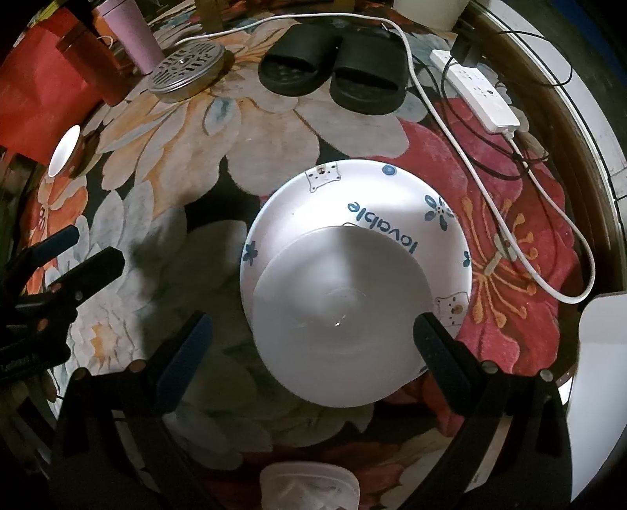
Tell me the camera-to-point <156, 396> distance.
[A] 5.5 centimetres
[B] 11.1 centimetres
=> [A] 5.5 centimetres
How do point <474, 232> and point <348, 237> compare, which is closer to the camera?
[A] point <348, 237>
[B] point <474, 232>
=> [A] point <348, 237>
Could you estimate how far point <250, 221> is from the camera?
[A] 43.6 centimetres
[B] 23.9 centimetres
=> [B] 23.9 centimetres
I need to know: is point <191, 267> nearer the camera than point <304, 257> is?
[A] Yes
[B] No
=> [B] No
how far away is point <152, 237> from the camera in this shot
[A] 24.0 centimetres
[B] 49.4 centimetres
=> [A] 24.0 centimetres
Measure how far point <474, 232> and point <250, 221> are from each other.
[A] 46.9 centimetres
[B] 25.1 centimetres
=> [B] 25.1 centimetres
